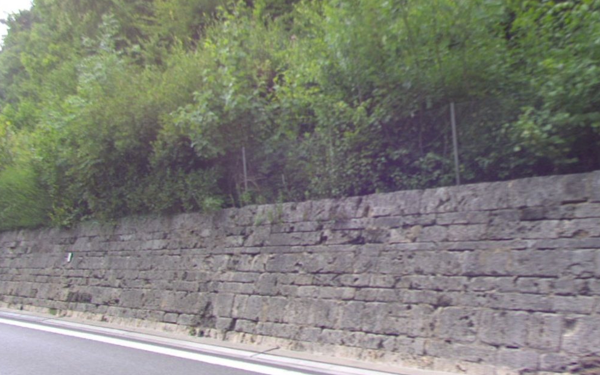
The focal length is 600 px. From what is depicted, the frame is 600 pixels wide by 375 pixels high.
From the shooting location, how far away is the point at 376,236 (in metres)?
8.34

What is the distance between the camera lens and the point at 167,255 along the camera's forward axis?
12364 millimetres

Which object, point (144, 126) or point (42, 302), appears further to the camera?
point (42, 302)

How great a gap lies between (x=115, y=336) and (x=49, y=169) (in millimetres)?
6824

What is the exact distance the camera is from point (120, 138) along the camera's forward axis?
13184mm

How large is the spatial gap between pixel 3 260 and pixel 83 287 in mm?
6278

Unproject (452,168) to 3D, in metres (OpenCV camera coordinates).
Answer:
(2.21, -0.27, 8.55)

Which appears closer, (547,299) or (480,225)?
(547,299)

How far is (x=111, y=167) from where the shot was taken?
50.3 feet

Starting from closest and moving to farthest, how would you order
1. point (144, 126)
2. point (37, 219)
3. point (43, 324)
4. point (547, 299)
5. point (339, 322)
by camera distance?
point (547, 299), point (339, 322), point (144, 126), point (43, 324), point (37, 219)

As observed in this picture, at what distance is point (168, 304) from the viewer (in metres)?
11.8

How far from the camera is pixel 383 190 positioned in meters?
9.04

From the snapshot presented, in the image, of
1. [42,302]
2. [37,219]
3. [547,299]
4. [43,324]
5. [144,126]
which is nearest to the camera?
[547,299]

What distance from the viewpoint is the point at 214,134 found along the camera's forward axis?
37.5ft

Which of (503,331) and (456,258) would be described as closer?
(503,331)

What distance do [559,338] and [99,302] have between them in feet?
35.5

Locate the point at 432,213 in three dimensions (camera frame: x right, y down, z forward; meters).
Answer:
(1.72, 0.32, 7.68)

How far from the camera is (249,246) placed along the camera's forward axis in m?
10.5

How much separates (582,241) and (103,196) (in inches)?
463

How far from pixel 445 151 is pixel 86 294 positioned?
9.42 m

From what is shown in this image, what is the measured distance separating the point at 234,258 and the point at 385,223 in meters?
3.41

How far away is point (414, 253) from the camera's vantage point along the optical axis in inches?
303

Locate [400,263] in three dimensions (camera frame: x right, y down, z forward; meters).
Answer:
(1.33, 0.98, 7.83)
